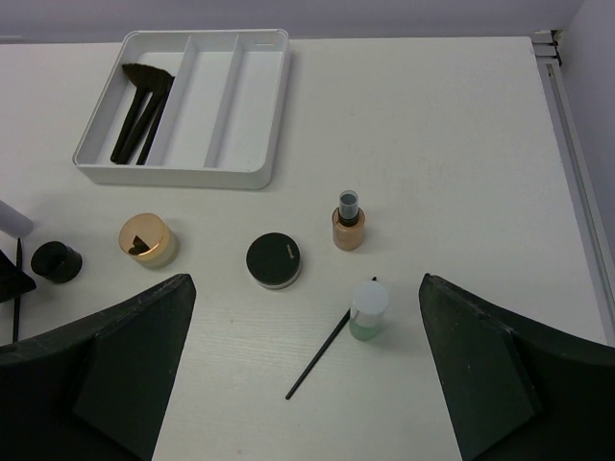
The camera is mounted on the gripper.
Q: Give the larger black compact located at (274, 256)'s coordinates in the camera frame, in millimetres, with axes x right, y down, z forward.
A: (-34, 32, 436)
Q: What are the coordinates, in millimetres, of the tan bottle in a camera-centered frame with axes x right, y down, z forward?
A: (47, -13, 392)
